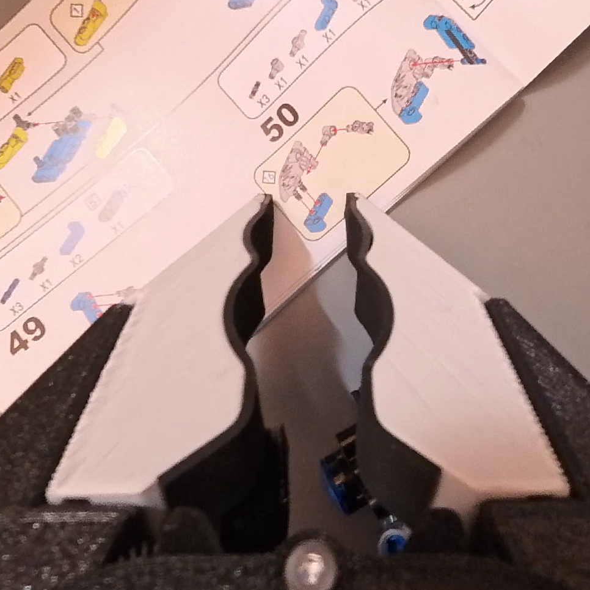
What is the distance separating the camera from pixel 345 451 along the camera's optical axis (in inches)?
5.84

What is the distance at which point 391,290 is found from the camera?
0.320 feet

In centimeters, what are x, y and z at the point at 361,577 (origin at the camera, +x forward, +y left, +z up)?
(5.3, -0.7, -2.9)

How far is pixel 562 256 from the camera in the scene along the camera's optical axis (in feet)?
0.490

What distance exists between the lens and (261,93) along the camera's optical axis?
14.7 cm

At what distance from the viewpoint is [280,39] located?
0.465 ft

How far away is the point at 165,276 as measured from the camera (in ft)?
0.338

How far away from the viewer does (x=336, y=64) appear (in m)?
0.141

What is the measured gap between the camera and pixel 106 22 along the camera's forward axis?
5.93 inches

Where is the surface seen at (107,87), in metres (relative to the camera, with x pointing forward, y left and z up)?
(0.153, 0.058, 0.067)

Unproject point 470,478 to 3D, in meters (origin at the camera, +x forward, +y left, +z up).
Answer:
(0.066, -0.023, -0.024)

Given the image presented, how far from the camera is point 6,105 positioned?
6.25 inches
